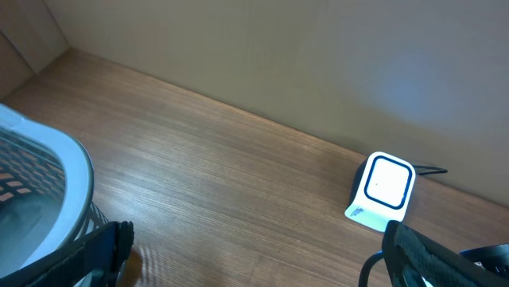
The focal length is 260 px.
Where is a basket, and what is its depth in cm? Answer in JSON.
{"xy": [50, 214], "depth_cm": 42.9}
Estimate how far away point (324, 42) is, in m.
0.414
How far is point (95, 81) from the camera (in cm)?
61.5
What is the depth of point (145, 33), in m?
0.541
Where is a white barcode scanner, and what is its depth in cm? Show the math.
Location: (384, 179)
Opposite edges: (370, 227), (391, 156)
Apparent size = sqrt((391 - 370)^2 + (227 - 156)^2) = 74 px
Actual size ≈ 13.9 cm
Depth = focal length * actual size / apparent size = 260 * 13.9 / 74 = 48.8 cm
